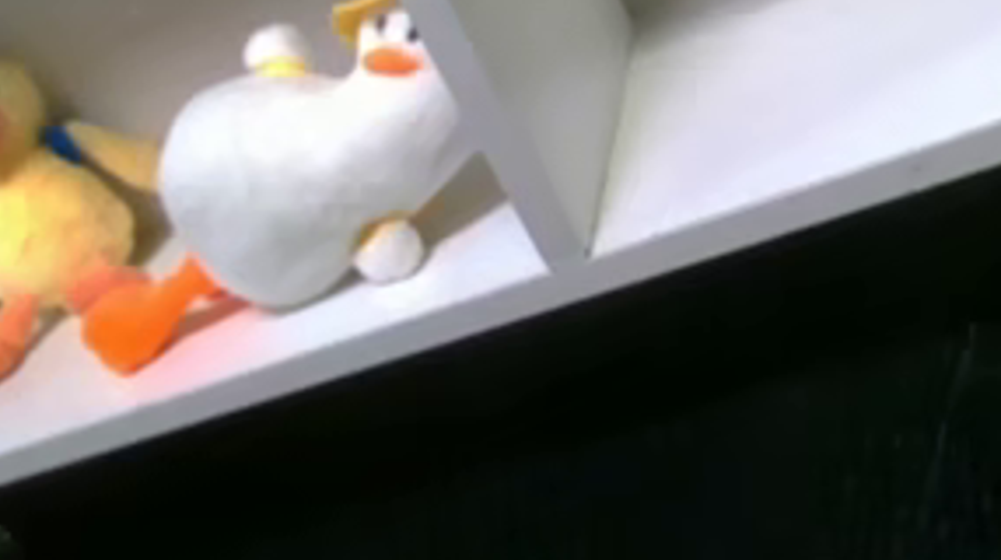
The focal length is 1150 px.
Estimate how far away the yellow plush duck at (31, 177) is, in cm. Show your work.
Actual size ≈ 11.1 cm
Edges: (25, 350), (35, 84)
Apparent size = √((35 - 25)² + (350 - 84)²) = 266 px
Depth = focal length × actual size / apparent size = 1150 × 11.1 / 266 = 48.0 cm
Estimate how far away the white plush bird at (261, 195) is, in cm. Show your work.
Actual size ≈ 7.4 cm
Edges: (221, 86), (301, 303)
Apparent size = √((301 - 221)² + (303 - 86)²) = 231 px
Depth = focal length × actual size / apparent size = 1150 × 7.4 / 231 = 36.8 cm
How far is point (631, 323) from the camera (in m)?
0.45
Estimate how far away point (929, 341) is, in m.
0.37
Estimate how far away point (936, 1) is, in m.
0.36
